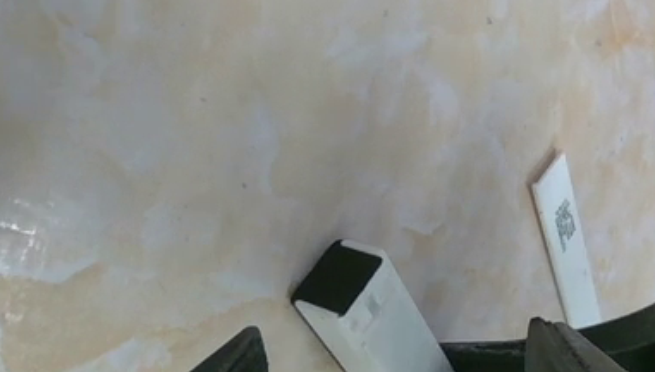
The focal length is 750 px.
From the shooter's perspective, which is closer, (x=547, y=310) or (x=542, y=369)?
(x=542, y=369)

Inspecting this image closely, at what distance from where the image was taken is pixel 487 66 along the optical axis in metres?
0.306

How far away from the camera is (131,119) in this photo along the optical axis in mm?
198

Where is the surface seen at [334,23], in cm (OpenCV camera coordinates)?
(0.3, -5.1, 24.3)

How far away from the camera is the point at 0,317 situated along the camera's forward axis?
181 millimetres

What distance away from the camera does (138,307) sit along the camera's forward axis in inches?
8.15

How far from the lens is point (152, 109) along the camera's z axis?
202 millimetres

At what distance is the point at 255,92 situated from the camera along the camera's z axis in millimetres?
224

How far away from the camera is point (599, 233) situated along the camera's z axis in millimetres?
409

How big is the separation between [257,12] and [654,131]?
31.3cm

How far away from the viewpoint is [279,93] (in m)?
0.231

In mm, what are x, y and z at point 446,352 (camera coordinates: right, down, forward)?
(46, 64, 280)

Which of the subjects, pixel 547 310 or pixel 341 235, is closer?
pixel 341 235

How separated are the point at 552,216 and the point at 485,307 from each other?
0.206ft

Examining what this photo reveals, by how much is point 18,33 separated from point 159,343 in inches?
3.49

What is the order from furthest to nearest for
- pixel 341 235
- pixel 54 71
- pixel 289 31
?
1. pixel 341 235
2. pixel 289 31
3. pixel 54 71

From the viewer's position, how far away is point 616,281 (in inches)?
17.23

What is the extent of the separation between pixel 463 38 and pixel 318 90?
0.260 feet

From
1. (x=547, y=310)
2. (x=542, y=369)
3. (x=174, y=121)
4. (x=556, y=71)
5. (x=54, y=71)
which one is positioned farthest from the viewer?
(x=547, y=310)

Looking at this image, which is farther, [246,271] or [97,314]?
[246,271]

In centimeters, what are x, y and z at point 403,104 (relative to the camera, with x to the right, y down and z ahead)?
(2.8, -2.9, 27.2)

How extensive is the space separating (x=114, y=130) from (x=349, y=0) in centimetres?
9.2

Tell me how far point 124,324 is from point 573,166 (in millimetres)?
252
